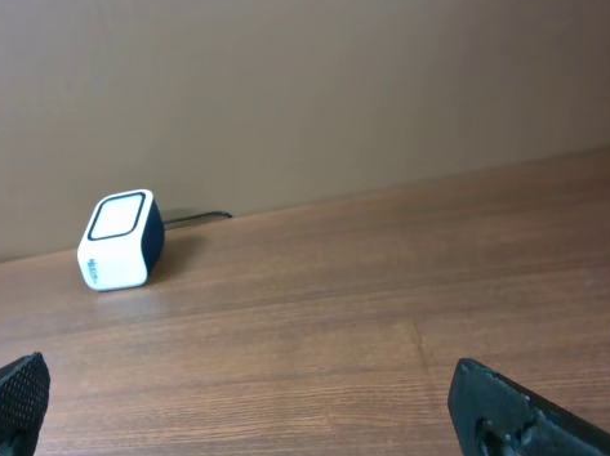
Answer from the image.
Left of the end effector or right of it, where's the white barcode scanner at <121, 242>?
left
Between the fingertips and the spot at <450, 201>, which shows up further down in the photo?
the fingertips
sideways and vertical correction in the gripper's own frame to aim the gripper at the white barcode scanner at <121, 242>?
left by 158mm, down by 162mm
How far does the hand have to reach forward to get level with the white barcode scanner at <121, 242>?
382mm
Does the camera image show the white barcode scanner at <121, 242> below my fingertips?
no
